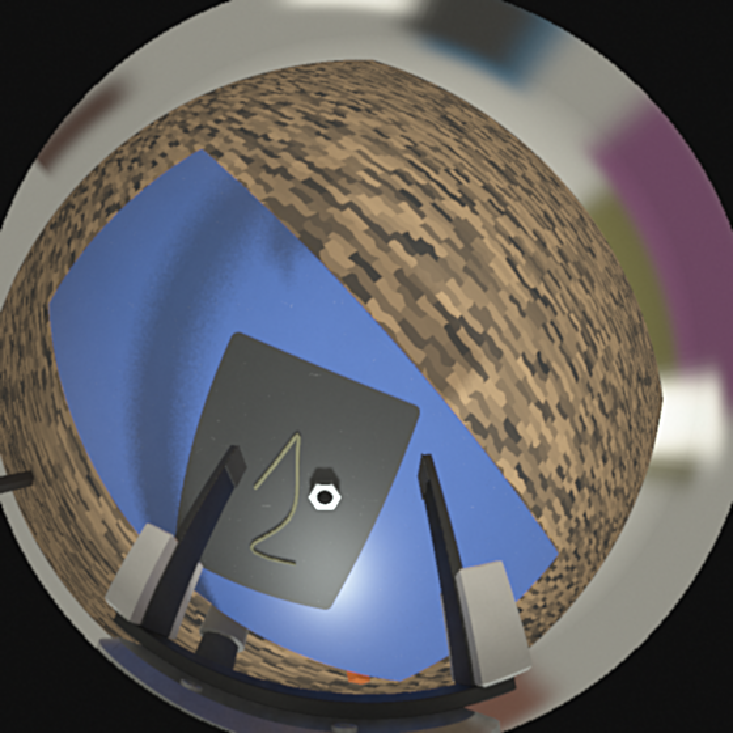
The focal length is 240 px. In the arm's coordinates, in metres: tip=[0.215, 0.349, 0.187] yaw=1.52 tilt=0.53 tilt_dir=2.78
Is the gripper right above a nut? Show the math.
Nut: pixel (322, 501)
Going straight down, the gripper lands at: (324, 425)
Error right in the image ≈ -0.005 m
Error up in the image ≈ -0.095 m
Image right, in the arm's axes = (cos(yaw), sin(yaw)) = (cos(1.52), sin(1.52)) = (0.051, 0.999)
Image up, in the arm's axes = (-sin(yaw), cos(yaw)) = (-0.999, 0.051)
Move = error right × image right + error up × image up = -0.005 × (0.051, 0.999) + (-0.095) × (-0.999, 0.051) = (0.095, -0.010) m
New position = tip + move = (0.215, 0.349) + (0.095, -0.010) = (0.310, 0.339) m
Distance to move = √(0.095² + (-0.010)²) = 0.096 m
Lined up (within 0.02 m)? 0.096 ≥ 0.02, so no
